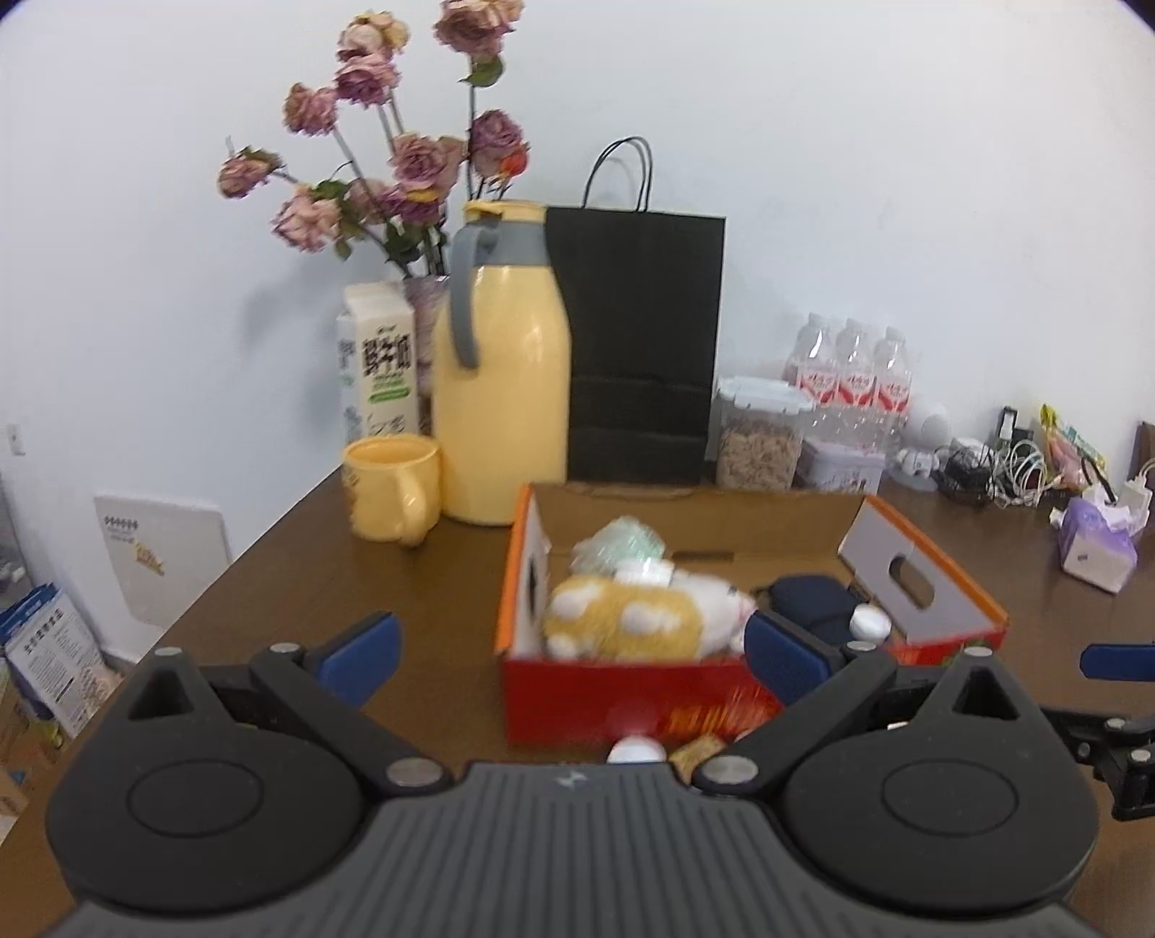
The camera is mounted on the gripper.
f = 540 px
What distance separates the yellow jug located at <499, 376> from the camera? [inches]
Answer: Close to 18.9 in.
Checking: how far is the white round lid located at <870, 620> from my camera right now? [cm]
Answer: Around 31.3 cm.
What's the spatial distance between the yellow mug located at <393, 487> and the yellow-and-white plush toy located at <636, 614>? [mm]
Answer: Roughly 268 mm.
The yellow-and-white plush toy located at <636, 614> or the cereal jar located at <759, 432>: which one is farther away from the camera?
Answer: The more distant is the cereal jar.
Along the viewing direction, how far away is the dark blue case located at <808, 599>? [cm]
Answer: Roughly 37.0 cm from the viewpoint.
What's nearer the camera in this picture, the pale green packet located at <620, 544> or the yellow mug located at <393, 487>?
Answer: Going with the pale green packet.
